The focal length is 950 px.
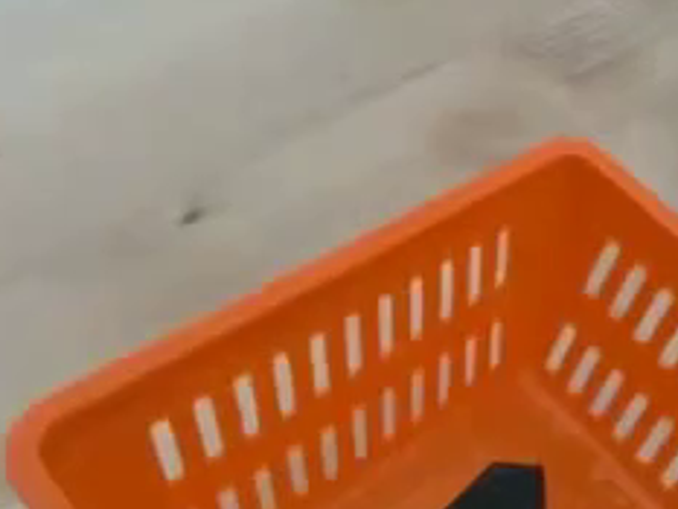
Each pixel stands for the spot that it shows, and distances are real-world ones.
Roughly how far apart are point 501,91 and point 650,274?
0.115 metres

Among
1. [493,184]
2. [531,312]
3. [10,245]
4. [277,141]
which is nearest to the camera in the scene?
[493,184]

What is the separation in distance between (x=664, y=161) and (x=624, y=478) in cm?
10.5

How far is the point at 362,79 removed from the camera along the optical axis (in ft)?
0.894

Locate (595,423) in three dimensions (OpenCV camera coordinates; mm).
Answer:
(55, 36, 196)

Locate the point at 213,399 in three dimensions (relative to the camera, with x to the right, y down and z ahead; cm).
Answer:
(-1.9, 2.3, 15.3)

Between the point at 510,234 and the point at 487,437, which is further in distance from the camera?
the point at 487,437

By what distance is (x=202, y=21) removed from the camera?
0.933 feet

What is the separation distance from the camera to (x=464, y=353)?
0.189 metres

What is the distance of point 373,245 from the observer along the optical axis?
15.9cm

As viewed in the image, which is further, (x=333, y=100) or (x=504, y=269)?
(x=333, y=100)

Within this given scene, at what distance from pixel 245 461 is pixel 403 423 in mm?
37

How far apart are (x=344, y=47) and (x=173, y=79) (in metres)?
0.049

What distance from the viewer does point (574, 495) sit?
19.0 cm

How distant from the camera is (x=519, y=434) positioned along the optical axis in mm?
198

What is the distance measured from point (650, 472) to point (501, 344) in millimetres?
41

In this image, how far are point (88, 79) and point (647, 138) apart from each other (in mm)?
152

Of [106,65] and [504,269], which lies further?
[106,65]

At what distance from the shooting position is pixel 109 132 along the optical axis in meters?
0.253

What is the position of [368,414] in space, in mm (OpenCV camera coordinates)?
(6, 30, 180)

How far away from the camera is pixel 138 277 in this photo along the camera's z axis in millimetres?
224

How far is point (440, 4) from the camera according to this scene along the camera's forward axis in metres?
0.299

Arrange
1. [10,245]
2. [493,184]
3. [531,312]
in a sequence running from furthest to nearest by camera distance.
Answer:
[10,245] > [531,312] > [493,184]
